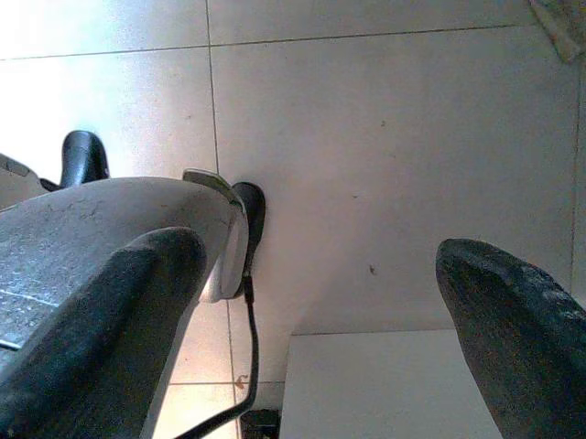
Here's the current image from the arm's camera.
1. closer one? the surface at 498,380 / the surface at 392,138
The surface at 498,380, by the look of it.
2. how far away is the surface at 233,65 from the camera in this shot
Roughly 564 mm.
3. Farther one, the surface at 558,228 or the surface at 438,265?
The surface at 558,228 is the farther one.
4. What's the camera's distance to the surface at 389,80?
Estimated at 560 mm.
